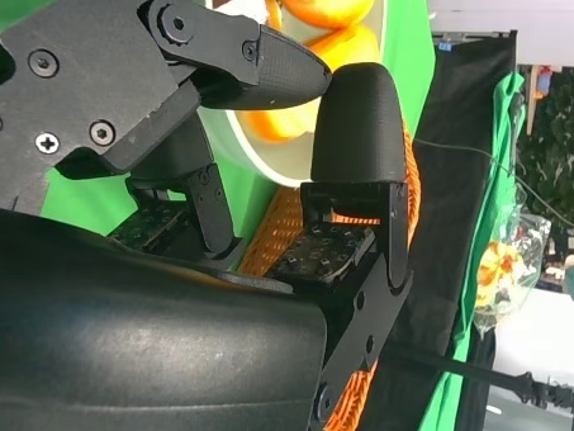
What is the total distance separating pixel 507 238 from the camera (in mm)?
972

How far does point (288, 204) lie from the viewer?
411 millimetres

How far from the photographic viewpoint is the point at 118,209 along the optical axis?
0.290 metres

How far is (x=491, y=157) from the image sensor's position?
102.2cm

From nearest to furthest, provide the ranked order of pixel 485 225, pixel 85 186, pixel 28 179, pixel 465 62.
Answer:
pixel 28 179
pixel 85 186
pixel 485 225
pixel 465 62

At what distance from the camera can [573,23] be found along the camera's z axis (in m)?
2.292

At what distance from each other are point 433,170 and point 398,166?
98.2cm

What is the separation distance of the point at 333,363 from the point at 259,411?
2.9 cm

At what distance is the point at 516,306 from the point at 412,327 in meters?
0.257

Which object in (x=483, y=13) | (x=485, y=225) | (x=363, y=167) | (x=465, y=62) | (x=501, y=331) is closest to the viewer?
(x=363, y=167)

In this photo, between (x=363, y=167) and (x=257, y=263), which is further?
(x=257, y=263)

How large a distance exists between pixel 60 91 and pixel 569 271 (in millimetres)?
1664

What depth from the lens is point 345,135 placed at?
13.2 cm

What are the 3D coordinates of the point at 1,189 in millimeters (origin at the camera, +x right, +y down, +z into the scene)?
(-38, -4, 69)

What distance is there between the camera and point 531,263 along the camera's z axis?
0.968m

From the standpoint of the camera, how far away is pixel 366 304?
111 mm

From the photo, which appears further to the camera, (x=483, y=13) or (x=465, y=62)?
(x=483, y=13)

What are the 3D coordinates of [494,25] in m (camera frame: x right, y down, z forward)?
(1.115, -1.019, 2.508)

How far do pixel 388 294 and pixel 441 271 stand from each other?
34.54 inches

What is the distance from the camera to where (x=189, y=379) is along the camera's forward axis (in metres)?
0.063

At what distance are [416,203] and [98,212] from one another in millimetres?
363

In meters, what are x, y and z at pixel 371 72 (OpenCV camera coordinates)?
(0.024, -0.040, 0.134)

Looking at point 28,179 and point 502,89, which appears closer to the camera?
point 28,179
